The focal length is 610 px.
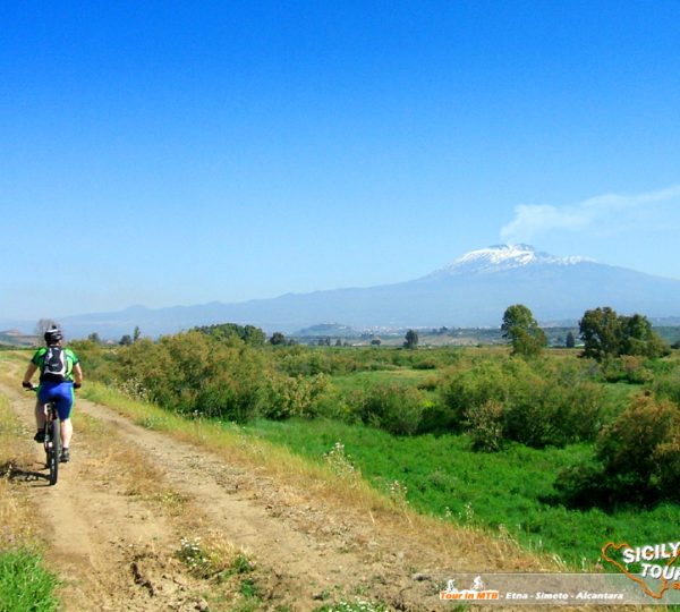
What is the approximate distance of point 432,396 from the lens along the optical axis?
37.4 m

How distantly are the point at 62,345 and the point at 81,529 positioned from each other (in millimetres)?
3321

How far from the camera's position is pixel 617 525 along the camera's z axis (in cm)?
1538

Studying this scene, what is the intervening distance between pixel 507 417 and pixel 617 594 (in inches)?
928

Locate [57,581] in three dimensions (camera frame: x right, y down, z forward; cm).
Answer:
(-219, 214, 469)

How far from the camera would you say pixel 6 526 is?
6.04 metres

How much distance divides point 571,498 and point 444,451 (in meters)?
7.79

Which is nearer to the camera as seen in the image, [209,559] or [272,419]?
[209,559]

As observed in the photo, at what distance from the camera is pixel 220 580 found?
507 cm

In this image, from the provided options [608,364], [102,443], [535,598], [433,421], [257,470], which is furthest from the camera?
[608,364]

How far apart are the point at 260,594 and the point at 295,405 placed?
27.7 m

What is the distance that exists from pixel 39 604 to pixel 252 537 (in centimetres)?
217

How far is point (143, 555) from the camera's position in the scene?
5.51 m

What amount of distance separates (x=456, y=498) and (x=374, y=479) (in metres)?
2.89

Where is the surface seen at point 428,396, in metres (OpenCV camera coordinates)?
(5.47, 5.54, 37.19)

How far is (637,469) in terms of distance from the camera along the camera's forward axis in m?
18.1

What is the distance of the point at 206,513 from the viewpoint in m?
6.79

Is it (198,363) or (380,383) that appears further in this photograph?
(380,383)

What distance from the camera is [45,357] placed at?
8.16 m

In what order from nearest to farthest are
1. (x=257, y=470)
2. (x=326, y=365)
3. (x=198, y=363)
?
(x=257, y=470), (x=198, y=363), (x=326, y=365)

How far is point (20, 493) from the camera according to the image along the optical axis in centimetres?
742

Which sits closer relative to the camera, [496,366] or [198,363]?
[198,363]

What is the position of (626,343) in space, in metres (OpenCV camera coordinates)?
(28.75, 3.81, 60.81)
